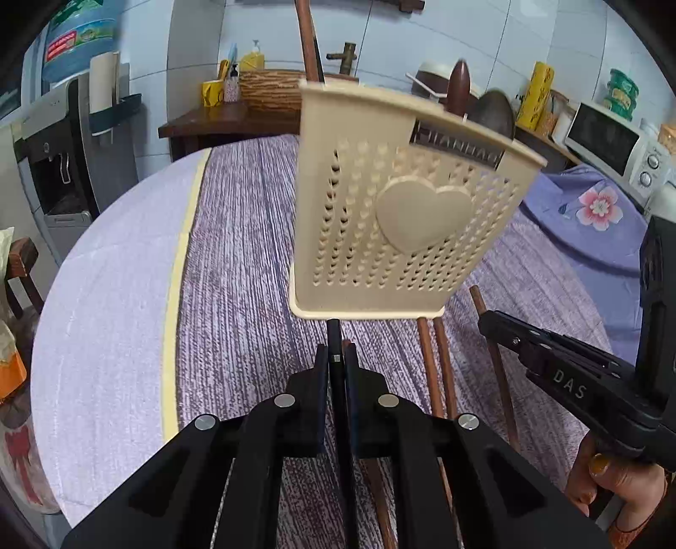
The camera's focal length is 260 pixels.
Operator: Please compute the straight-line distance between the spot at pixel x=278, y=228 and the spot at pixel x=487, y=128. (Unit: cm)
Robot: 21.2
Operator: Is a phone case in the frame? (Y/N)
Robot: N
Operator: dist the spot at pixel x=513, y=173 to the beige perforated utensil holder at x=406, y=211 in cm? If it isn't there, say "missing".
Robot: 6.8
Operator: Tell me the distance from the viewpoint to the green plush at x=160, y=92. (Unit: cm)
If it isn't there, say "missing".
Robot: missing
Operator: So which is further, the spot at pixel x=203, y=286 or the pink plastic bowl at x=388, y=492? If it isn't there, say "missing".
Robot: missing
